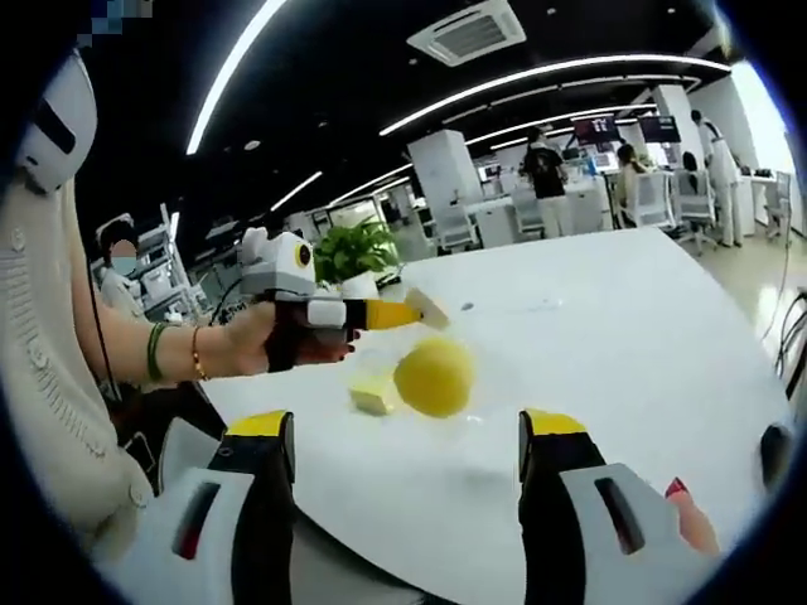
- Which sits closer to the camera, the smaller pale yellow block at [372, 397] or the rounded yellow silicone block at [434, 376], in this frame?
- the rounded yellow silicone block
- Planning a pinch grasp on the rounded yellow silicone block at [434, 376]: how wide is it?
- about 2.6 inches
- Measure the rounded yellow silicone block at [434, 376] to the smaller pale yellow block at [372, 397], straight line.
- about 9.5 inches
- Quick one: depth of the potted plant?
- about 35.9 inches
